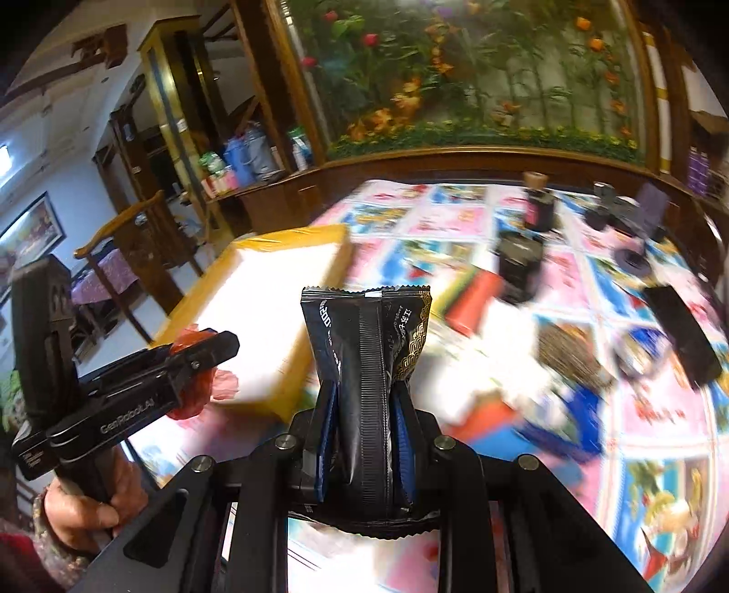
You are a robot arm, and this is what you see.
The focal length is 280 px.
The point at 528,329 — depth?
19.2 centimetres
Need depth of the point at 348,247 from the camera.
40.5 centimetres
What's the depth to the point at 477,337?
22.2 centimetres
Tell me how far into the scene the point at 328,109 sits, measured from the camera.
126.8 centimetres
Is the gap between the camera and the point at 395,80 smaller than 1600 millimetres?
Yes
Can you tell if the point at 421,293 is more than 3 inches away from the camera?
Yes
